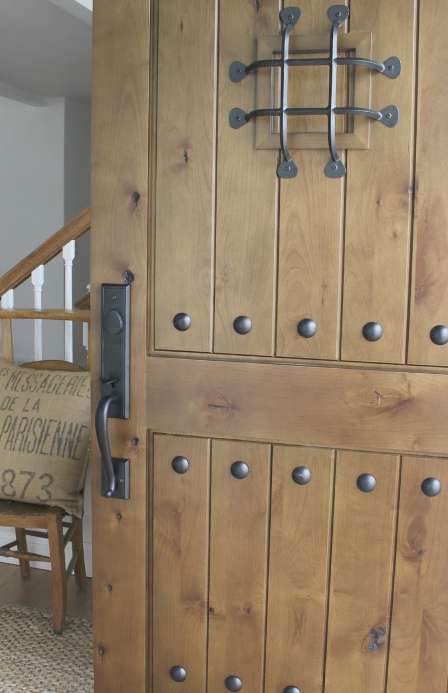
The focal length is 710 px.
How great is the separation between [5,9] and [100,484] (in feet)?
11.8

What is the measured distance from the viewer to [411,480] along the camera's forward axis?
1.41 meters

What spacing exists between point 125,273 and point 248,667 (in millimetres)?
891

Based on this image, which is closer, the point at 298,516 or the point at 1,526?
the point at 298,516

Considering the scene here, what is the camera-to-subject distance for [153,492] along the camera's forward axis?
1.56m

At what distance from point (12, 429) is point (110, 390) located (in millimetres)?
1029

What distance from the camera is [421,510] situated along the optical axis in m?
1.42

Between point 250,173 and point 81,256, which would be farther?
point 81,256

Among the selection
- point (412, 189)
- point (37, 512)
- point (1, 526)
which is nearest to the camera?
point (412, 189)

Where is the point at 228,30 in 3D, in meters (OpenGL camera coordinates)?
(0.01, 0.62, -1.38)

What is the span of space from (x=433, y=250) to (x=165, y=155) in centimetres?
58

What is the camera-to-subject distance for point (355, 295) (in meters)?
1.39

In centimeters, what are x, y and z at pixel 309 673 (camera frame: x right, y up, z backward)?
(18, -69, -152)

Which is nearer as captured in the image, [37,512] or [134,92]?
[134,92]

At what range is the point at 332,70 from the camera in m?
1.30

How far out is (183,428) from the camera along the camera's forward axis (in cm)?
151

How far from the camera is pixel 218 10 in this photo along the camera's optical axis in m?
1.38

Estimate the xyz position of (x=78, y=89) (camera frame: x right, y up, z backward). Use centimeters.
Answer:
(-128, 227, -617)

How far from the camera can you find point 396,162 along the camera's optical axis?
1342 mm

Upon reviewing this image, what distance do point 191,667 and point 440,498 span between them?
0.67m

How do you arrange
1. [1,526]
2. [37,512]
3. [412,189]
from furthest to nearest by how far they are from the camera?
1. [1,526]
2. [37,512]
3. [412,189]

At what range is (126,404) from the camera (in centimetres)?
152

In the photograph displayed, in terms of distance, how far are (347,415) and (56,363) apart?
148cm
